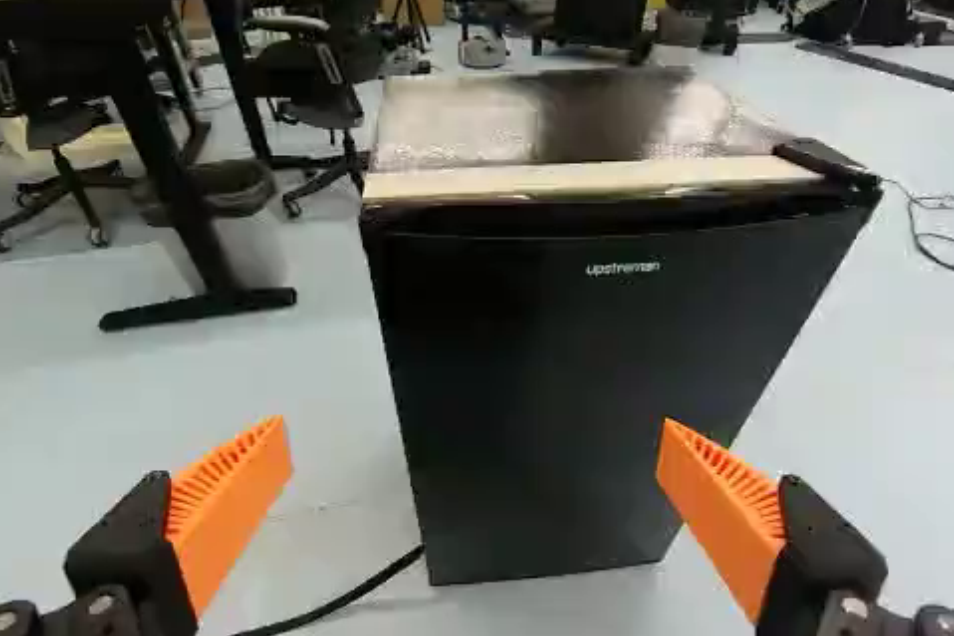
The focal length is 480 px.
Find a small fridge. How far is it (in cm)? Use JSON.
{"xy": [602, 262], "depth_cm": 43.7}
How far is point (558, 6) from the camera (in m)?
3.747
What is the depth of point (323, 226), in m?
1.892
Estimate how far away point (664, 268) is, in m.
0.449
